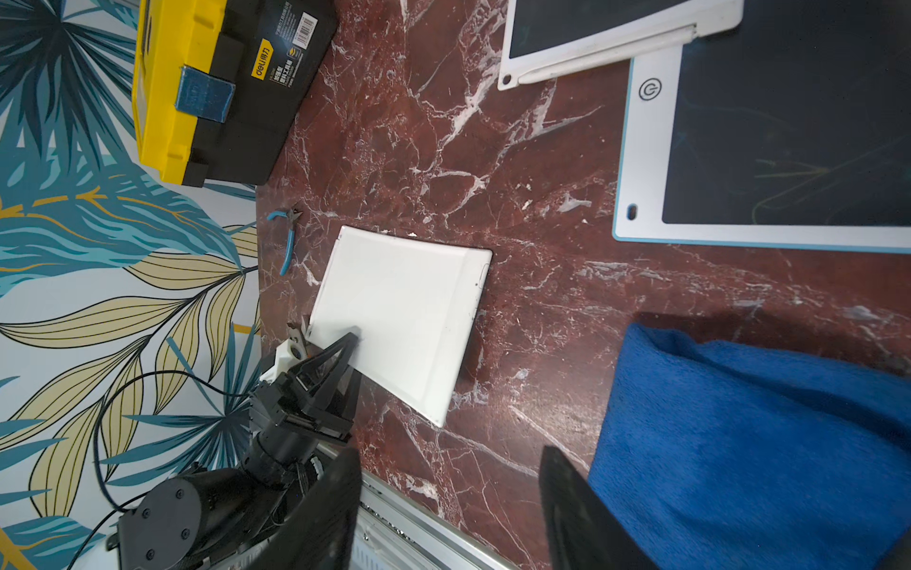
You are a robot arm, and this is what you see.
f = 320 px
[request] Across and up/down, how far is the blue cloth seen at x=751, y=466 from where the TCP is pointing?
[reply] right 157 millimetres, down 67 millimetres
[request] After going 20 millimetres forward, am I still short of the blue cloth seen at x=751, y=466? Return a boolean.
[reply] true
